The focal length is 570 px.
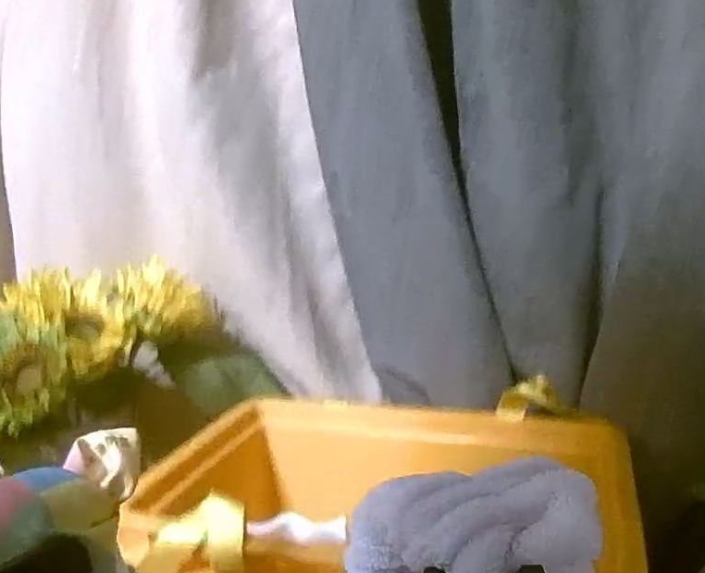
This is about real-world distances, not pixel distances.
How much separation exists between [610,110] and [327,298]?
0.279 meters

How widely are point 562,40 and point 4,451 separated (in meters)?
0.462

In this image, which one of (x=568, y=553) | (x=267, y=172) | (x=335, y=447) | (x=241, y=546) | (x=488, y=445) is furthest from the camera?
(x=267, y=172)

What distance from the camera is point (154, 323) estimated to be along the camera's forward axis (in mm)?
417

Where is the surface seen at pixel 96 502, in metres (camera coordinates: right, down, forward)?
(-0.081, 0.059, 0.153)

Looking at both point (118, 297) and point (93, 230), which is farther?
point (93, 230)

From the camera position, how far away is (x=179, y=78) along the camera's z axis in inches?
17.06

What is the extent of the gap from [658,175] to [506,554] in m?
0.253

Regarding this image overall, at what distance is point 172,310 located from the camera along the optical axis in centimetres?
42.0

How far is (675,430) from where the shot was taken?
32.1cm

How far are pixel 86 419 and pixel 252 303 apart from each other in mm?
162

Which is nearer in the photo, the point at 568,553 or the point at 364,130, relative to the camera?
the point at 568,553

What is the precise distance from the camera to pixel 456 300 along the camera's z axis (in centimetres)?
39.3

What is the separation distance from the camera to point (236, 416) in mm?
424

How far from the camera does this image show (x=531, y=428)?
37.1 centimetres

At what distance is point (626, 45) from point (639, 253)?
161mm

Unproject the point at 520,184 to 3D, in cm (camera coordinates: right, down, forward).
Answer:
(10.7, -7.0, 36.4)

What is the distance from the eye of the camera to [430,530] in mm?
114

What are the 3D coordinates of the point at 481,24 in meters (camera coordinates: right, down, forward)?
(0.073, -0.177, 0.345)

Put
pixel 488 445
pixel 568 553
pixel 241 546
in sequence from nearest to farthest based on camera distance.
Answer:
pixel 568 553
pixel 241 546
pixel 488 445

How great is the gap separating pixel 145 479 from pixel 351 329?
24.2 cm

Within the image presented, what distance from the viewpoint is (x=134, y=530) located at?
27.9 cm

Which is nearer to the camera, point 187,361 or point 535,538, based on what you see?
point 535,538
